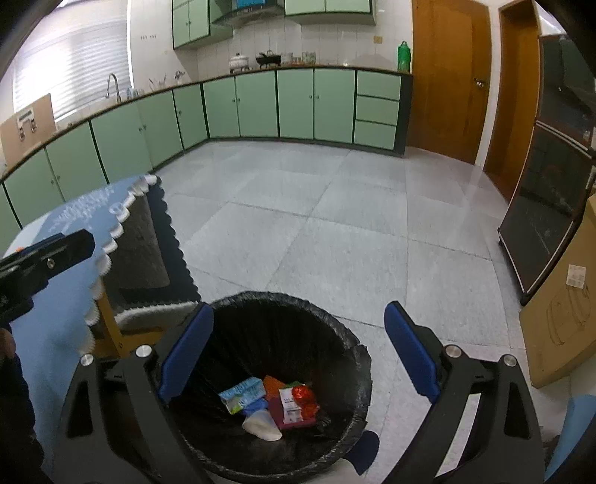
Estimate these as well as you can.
| nearer of the spot at (368, 219) and the spot at (292, 274) | The spot at (292, 274) |
| camera range to the spot at (345, 338) | 13.0 inches |
| depth at the spot at (415, 112) | 72.1 inches |
| camera depth of the spot at (434, 223) | 41.3 inches |
| estimated 3D distance, the spot at (374, 385) to the spot at (461, 305) | 17.8 inches |
| range to the spot at (374, 385) | 20.2 inches |
| spatial distance the spot at (368, 219) to the spot at (434, 223) | 14.6 inches |
| the spot at (292, 274) → the spot at (415, 112) length | 83.9 inches |
